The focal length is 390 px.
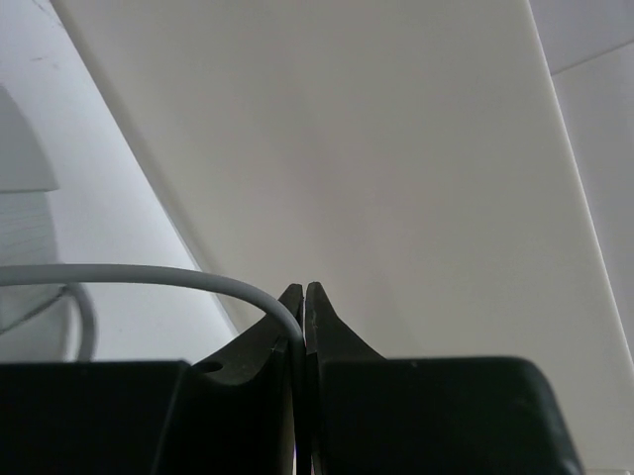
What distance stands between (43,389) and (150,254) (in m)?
0.588

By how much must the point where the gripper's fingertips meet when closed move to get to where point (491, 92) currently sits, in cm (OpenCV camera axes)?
(18.7, -17.5, 26.0)

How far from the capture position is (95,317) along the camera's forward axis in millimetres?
485

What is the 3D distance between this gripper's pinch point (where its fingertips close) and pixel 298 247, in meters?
0.432

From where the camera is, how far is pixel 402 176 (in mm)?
479

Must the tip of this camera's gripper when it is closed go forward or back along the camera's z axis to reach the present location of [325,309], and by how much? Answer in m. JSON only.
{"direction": "back", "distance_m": 0.037}

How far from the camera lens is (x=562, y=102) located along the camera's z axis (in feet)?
1.324

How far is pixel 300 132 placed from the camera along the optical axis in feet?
1.638

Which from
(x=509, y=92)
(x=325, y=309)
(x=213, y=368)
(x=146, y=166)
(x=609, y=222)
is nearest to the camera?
(x=213, y=368)

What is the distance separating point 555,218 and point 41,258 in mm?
596

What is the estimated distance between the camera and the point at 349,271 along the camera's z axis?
1.861 feet

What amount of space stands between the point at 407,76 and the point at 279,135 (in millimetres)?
175

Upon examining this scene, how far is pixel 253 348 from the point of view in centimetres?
8.5

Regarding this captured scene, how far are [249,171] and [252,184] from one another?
19mm

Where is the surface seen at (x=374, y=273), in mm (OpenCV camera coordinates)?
(79, 47, 553)

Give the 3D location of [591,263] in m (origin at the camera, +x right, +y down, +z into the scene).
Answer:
(0.318, 0.027, 0.451)

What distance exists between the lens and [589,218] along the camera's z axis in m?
0.435

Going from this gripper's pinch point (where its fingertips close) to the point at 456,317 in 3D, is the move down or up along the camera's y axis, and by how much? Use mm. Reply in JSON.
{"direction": "down", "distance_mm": 87}

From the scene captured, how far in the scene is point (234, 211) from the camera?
0.593 meters

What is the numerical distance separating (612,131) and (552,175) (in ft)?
0.225

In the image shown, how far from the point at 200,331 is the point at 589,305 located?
1.778 feet

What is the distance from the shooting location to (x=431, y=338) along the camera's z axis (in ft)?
1.866

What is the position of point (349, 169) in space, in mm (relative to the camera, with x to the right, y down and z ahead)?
(38, -90, 499)

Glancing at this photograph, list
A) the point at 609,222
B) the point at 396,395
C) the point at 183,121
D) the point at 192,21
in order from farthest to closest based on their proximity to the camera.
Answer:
the point at 183,121
the point at 192,21
the point at 609,222
the point at 396,395

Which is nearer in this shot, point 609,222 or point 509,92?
point 509,92

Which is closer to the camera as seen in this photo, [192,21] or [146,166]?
[192,21]

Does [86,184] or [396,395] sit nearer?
[396,395]
